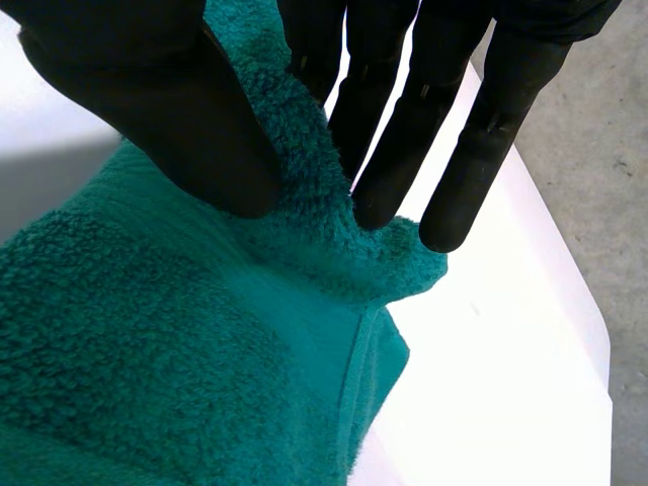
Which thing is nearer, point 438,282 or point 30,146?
point 30,146

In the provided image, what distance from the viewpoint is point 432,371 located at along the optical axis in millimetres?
251

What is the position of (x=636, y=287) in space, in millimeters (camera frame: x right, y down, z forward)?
(463, 70, 579)

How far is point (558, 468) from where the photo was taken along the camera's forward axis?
0.322 m

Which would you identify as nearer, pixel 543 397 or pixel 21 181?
pixel 21 181

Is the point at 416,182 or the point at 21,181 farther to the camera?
the point at 416,182

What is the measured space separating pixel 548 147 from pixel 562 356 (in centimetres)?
32.3

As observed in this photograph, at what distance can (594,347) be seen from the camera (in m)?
0.518

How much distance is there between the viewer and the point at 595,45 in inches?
20.41

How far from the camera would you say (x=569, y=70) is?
542mm

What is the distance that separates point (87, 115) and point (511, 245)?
0.407m

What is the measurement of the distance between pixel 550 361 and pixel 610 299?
12.13 inches

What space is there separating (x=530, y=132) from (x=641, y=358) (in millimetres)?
388

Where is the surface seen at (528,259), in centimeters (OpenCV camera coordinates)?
(23.5, 2.3, 45.0)

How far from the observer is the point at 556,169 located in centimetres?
59.1

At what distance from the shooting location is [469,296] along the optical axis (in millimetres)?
319

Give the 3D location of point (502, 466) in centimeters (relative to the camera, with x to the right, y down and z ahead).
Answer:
(12.3, 15.3, 26.7)

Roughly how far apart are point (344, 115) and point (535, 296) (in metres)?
0.378

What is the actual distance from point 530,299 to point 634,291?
301mm

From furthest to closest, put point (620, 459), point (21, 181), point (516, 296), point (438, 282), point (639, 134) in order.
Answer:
point (620, 459)
point (639, 134)
point (516, 296)
point (438, 282)
point (21, 181)

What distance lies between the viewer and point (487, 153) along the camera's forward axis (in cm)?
11.7

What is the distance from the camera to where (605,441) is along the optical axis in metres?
0.416

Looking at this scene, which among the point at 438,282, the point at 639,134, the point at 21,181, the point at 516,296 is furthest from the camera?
the point at 639,134
